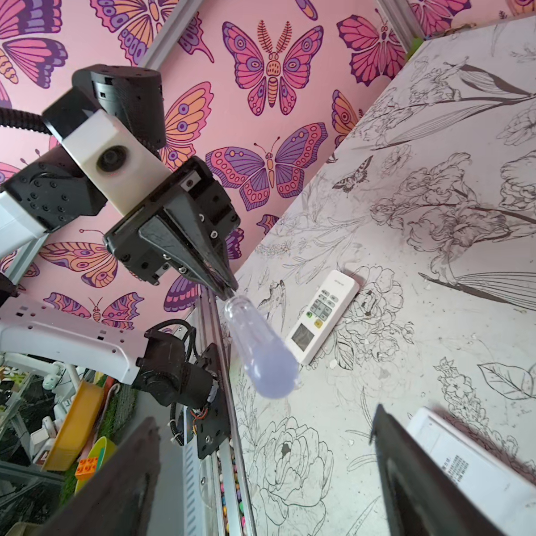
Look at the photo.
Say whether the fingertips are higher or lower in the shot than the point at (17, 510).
In the shot, the fingertips appear higher than the point at (17, 510).
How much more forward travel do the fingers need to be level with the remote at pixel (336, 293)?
That'd be 296mm.
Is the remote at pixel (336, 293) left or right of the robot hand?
The remote at pixel (336, 293)? right.
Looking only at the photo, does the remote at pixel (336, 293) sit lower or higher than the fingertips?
In the photo, the remote at pixel (336, 293) appears higher than the fingertips.
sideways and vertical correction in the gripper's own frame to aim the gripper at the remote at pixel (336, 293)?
You'd move 104mm right and 141mm down.
